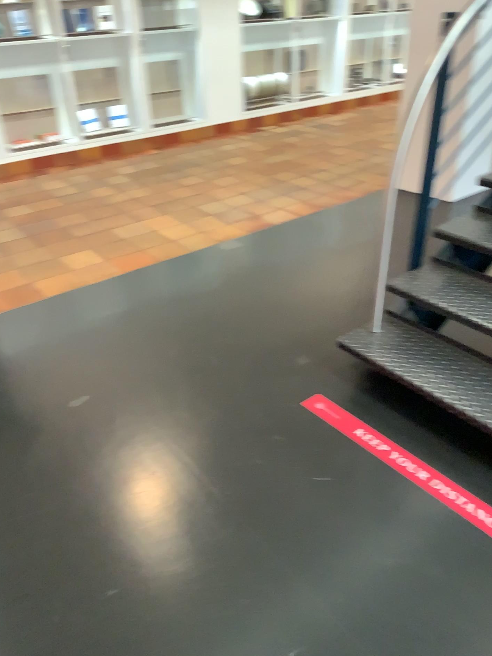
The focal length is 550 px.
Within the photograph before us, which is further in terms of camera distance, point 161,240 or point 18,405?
point 161,240

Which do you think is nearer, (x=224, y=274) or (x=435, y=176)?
(x=224, y=274)

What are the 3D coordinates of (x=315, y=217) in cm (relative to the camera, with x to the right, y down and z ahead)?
(53, -84, 416)

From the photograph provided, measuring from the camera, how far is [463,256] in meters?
2.41

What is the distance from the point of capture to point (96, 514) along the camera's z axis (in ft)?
5.94

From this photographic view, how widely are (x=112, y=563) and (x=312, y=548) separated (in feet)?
1.98

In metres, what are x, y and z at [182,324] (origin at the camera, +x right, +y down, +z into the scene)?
(-0.33, -0.02, 2.87)

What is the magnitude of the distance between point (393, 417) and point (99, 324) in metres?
1.57

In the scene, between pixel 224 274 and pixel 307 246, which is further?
pixel 307 246

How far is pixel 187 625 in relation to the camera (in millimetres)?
1487

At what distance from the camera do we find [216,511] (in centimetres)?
181

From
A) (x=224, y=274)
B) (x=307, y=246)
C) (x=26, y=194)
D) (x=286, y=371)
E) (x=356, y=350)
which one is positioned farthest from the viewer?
(x=26, y=194)

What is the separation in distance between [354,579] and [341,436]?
600 millimetres

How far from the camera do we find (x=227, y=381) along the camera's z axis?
7.95 feet

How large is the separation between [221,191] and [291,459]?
3.24 meters

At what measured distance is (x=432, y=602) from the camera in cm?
152

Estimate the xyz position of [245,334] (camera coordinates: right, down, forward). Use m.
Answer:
(0.00, 0.03, 2.76)

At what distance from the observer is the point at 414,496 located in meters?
1.84

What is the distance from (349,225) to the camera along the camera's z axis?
4.00 meters

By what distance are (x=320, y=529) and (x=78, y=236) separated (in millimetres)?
2953

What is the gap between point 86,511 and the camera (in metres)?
1.82

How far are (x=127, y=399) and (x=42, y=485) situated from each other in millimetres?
525

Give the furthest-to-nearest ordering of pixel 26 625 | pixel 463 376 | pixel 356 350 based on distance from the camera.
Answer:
pixel 356 350, pixel 463 376, pixel 26 625
